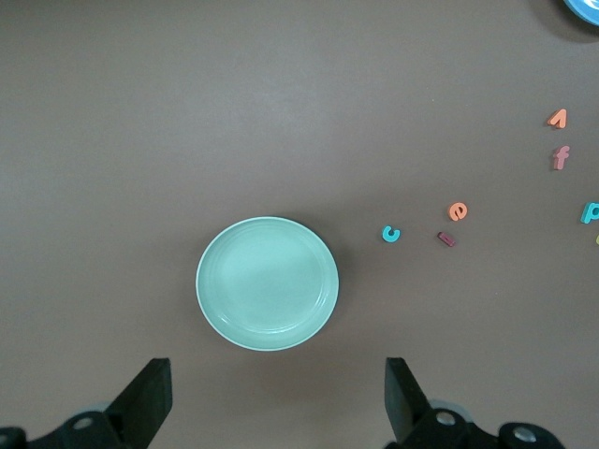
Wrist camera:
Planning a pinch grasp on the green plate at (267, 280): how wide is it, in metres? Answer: Approximately 0.196 m
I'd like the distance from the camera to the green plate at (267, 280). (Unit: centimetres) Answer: Approximately 52.4 cm
